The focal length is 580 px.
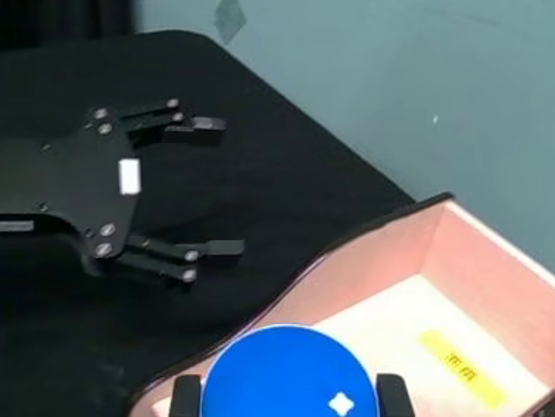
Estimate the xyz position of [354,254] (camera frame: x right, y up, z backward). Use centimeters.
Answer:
(3.7, -2.2, -28.3)

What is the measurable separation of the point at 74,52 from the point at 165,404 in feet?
1.83

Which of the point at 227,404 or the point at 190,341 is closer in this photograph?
the point at 227,404

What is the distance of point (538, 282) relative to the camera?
0.901 ft

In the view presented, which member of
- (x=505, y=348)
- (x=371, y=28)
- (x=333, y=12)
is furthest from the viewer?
(x=333, y=12)

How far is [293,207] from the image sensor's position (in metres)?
0.51

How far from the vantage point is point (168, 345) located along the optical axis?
378 mm

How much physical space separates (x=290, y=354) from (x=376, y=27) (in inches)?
17.23

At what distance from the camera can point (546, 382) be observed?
28.6 centimetres

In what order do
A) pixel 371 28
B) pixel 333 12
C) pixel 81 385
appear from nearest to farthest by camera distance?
1. pixel 81 385
2. pixel 371 28
3. pixel 333 12

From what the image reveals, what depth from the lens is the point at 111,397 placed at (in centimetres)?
34.3

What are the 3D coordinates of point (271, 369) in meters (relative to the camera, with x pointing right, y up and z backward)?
(-0.002, -0.044, -0.157)

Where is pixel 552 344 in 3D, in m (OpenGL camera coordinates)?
(0.131, -0.064, -0.277)

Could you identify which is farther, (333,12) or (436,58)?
(333,12)

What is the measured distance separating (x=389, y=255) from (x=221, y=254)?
88 millimetres

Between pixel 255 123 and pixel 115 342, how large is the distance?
31.3cm

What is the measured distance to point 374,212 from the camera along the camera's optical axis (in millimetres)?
522

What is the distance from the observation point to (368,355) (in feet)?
0.95

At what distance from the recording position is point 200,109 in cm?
62.6

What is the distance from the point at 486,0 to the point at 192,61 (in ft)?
1.25

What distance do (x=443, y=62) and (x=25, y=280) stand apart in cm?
36.9

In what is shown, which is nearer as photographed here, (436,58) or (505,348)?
(505,348)

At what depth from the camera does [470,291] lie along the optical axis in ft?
1.02
